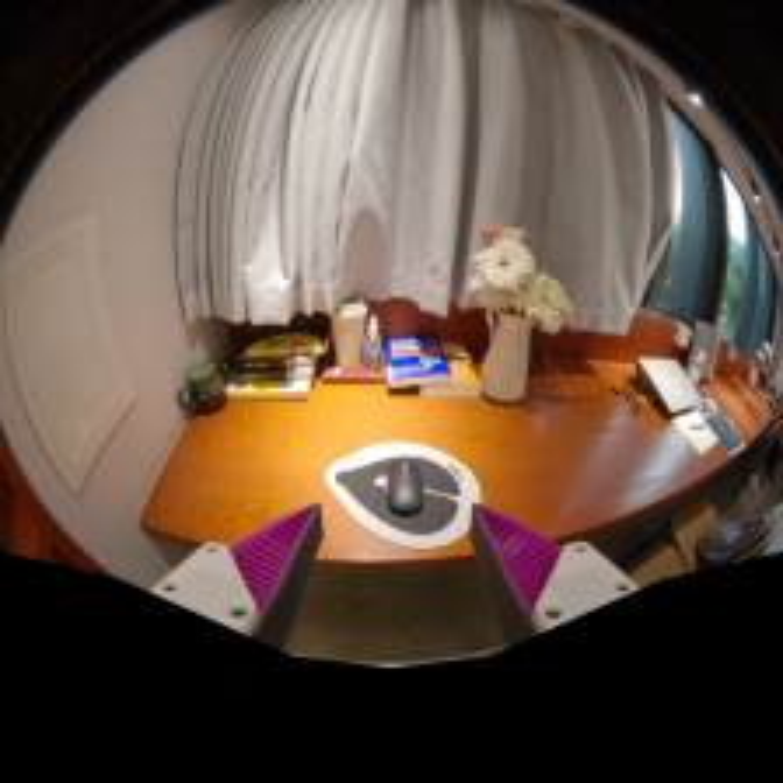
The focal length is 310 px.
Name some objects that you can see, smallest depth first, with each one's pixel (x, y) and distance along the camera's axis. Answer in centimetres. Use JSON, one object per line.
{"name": "white router box", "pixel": [207, 582], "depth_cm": 7.0}
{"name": "white router box", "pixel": [582, 578], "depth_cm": 7.1}
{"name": "black computer mouse", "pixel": [403, 477], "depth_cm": 48.4}
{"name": "white and black mouse pad", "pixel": [358, 480], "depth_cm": 50.8}
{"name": "white flower", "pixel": [505, 263], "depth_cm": 51.9}
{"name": "white flower", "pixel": [543, 298], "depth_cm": 53.1}
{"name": "white flower", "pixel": [494, 298], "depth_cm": 57.5}
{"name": "dark green mug", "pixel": [204, 389], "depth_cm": 58.9}
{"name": "white flower vase", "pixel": [505, 365], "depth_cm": 67.5}
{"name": "clear bottle", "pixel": [372, 351], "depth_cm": 72.2}
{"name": "black cable", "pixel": [554, 393], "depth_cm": 74.5}
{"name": "blue book", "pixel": [414, 361], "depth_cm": 74.5}

